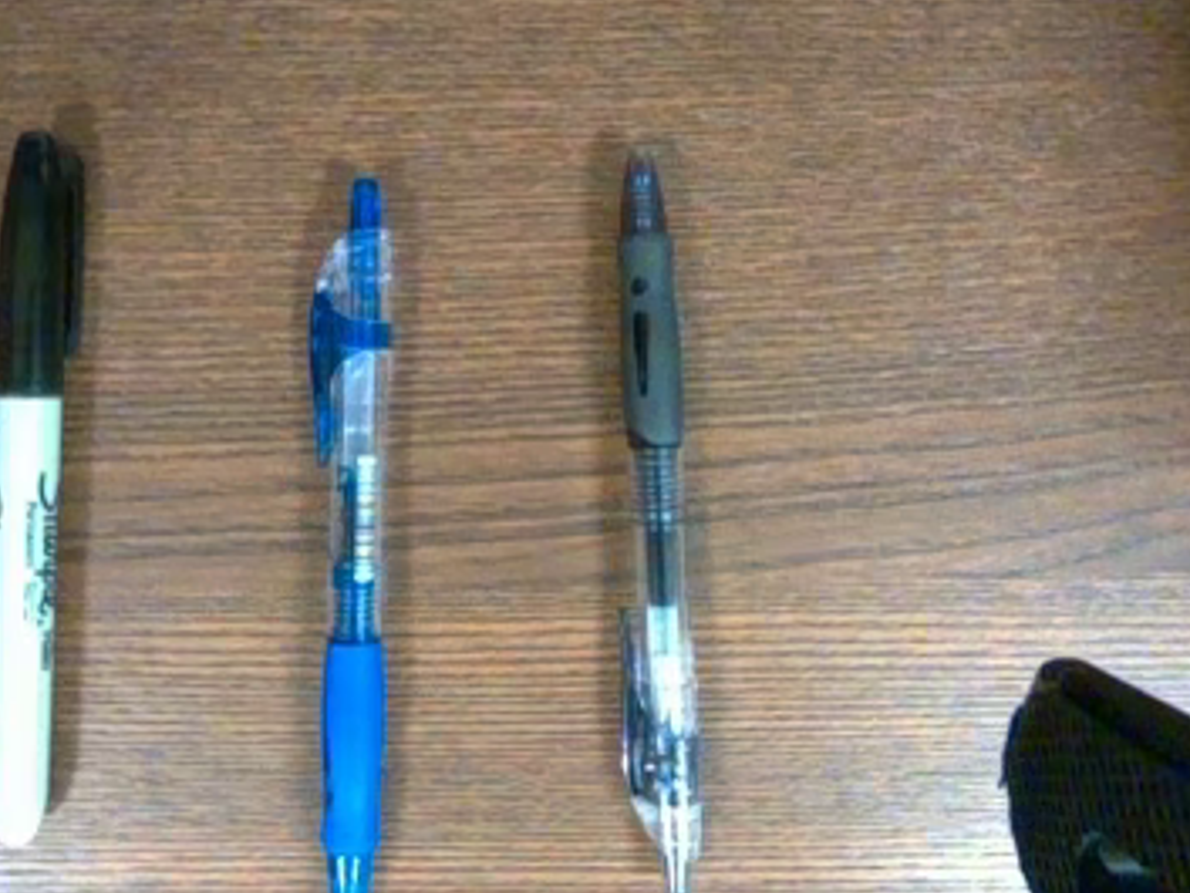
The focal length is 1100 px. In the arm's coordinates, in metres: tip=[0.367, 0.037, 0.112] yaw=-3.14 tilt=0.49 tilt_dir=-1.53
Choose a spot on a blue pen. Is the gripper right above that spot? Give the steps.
Blue pen: at (352, 537)
Where the gripper would land: (505, 531)
Gap right in the image ≈ -0.028 m
Gap up in the image ≈ -0.001 m
Image right, in the arm's axes = (cos(yaw), sin(yaw)) = (cos(-3.14), sin(-3.14)) = (-1.000, -0.002)
Image up, in the arm's axes = (-sin(yaw), cos(yaw)) = (0.002, -1.000)
Move = gap right × image right + gap up × image up = -0.028 × (-1.000, -0.002) + (-0.001) × (0.002, -1.000) = (0.028, 0.001) m
Goal = tip + move = (0.367, 0.037) + (0.028, 0.001) = (0.395, 0.038) m
Length of the move = √(0.028² + 0.001²) = 0.028 m
Lined up (within 0.02 m)? 0.028 ≥ 0.02, so no
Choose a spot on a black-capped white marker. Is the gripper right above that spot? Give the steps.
Black-capped white marker: at (25, 476)
Where the gripper would land: (505, 531)
Gap right in the image ≈ -0.090 m
Gap up in the image ≈ 0.010 m
Image right, in the arm's axes = (cos(yaw), sin(yaw)) = (cos(-3.14), sin(-3.14)) = (-1.000, -0.002)
Image up, in the arm's axes = (-sin(yaw), cos(yaw)) = (0.002, -1.000)
Move = gap right × image right + gap up × image up = -0.090 × (-1.000, -0.002) + 0.010 × (0.002, -1.000) = (0.090, -0.010) m
Goal = tip + move = (0.367, 0.037) + (0.090, -0.010) = (0.457, 0.027) m
Length of the move = √(0.090² + (-0.010)²) = 0.091 m
Lined up (within 0.02 m)? 0.091 ≥ 0.02, so no
